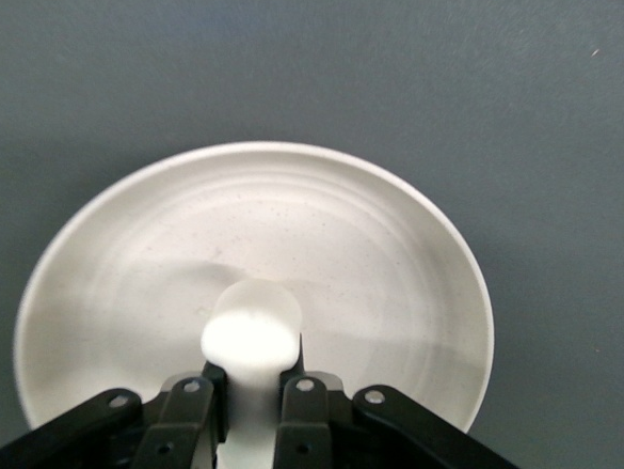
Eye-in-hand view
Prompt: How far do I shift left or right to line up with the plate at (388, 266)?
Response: 5.6 cm to the right

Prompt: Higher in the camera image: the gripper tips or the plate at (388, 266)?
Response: the plate at (388, 266)

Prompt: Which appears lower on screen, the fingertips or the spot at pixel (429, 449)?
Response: the spot at pixel (429, 449)

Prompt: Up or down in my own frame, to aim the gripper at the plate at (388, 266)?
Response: up

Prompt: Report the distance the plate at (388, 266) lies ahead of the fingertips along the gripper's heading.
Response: 2.3 cm

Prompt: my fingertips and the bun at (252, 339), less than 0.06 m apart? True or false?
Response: true

